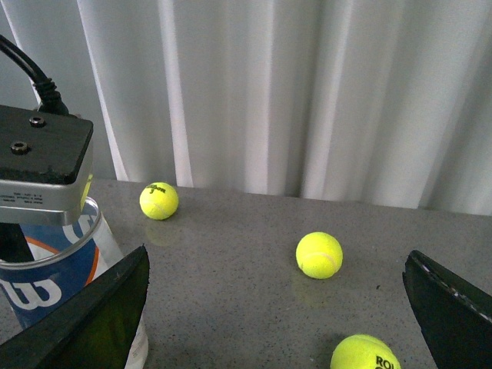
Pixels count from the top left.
The lateral and vertical move bringing the gripper in line with the yellow Wilson ball near column 361, row 351 is 104 mm to the right and 217 mm down.
The distance from the fingertips to the can is 158 mm.
The remaining forward travel before the fingers are even with the yellow Wilson ball near column 361, row 351 is 101 mm.
